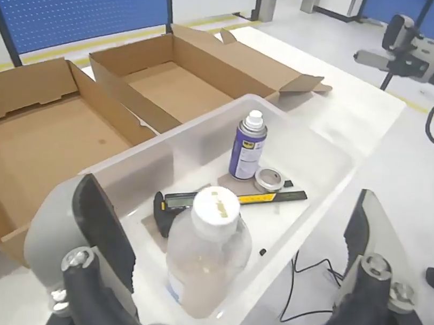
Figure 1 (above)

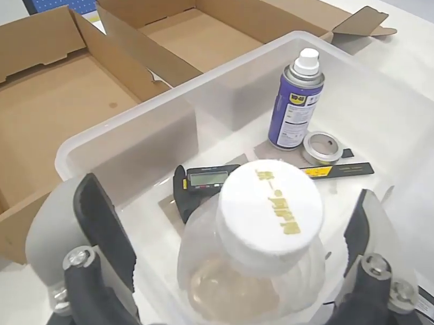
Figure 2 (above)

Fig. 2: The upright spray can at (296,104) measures 1.6 in across.
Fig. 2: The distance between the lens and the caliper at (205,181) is 10.5 in.
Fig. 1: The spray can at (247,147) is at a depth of 14.3 in.
